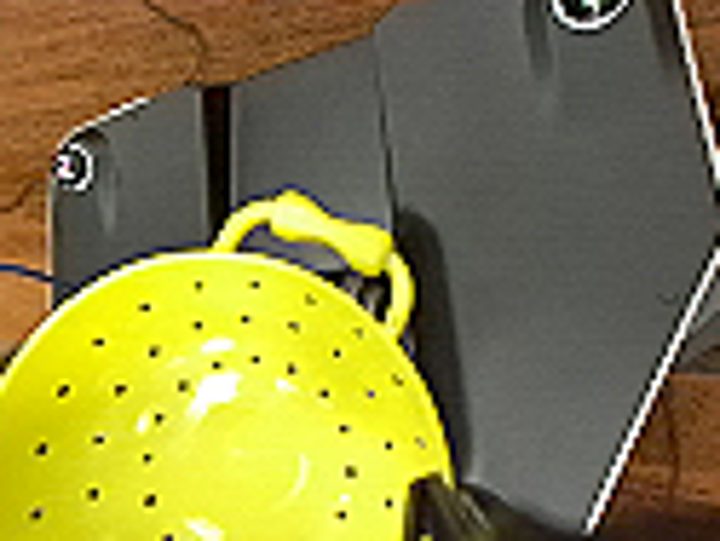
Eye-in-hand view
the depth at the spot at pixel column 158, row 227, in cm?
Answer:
53.7 cm
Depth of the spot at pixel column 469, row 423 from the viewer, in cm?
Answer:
37.6 cm
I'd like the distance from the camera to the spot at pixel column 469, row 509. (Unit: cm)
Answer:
8.8 cm
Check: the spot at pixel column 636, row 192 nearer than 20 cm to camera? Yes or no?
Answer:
No
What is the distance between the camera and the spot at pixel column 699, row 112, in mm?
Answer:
349 mm
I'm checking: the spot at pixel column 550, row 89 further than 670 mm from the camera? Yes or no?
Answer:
No
